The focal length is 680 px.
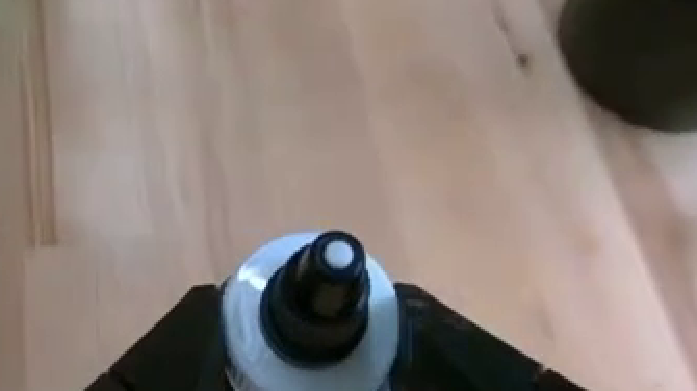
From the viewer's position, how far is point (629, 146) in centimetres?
28.7

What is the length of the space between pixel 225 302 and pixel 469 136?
0.630 ft

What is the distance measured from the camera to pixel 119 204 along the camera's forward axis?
0.233m

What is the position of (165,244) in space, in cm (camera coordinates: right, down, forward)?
(-6.5, 1.7, 23.1)

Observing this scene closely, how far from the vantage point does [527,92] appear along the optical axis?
0.949ft

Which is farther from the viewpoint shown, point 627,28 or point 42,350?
point 627,28

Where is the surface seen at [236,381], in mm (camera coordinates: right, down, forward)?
(-17, 28, 99)

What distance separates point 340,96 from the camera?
0.271 meters

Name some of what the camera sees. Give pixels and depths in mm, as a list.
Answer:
- black-capped bottle [313, 337]: 93 mm

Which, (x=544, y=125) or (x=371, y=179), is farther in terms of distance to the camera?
(x=544, y=125)

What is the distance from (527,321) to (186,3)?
0.597 feet

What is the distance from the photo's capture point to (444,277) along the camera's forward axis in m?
0.247

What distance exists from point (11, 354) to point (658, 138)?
0.258m

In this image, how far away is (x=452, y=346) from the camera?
0.278 feet

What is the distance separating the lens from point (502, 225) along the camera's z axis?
261 millimetres

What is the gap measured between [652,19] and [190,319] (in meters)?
0.212

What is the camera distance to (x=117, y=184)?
236mm
